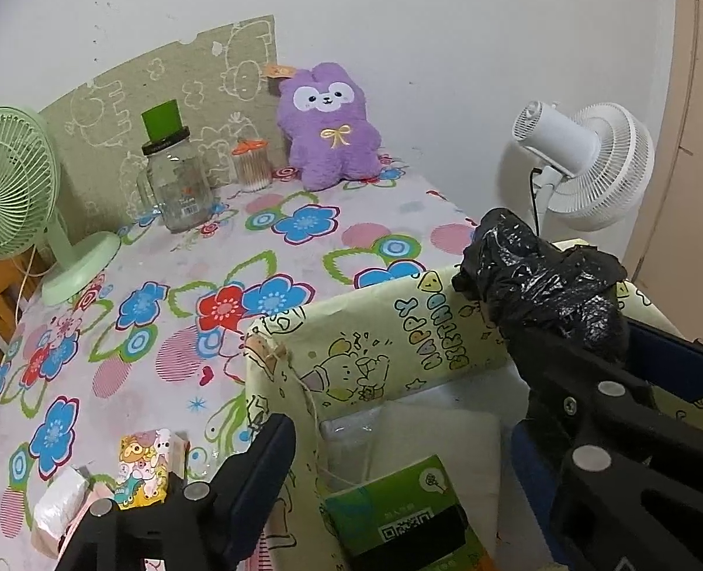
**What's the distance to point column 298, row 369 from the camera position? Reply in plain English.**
Point column 298, row 369 lies at roughly 177 mm from the camera.

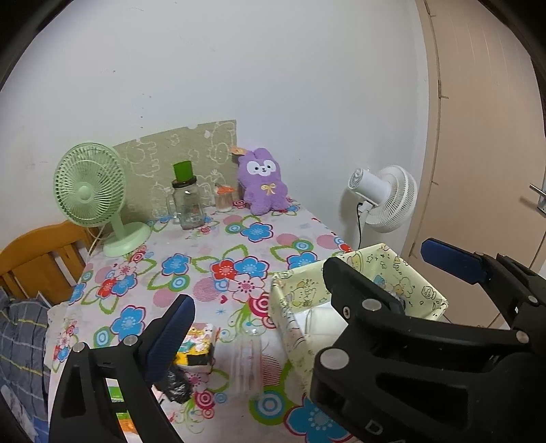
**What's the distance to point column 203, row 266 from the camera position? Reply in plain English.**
Point column 203, row 266 lies at roughly 430 mm from the camera.

